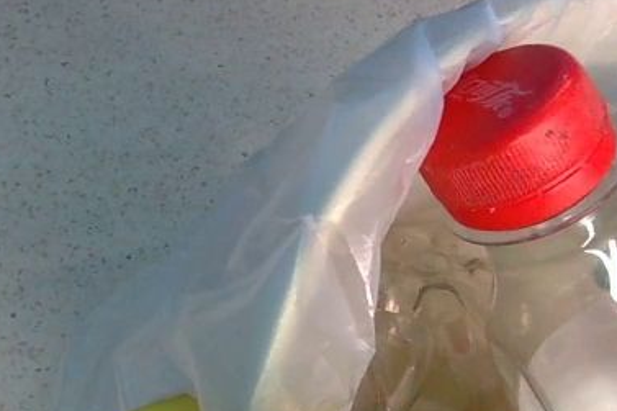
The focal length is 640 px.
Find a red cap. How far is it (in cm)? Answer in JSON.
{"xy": [524, 146], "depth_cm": 9.4}
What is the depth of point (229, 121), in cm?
44.4
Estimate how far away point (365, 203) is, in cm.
7.9
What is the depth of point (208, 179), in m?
0.423
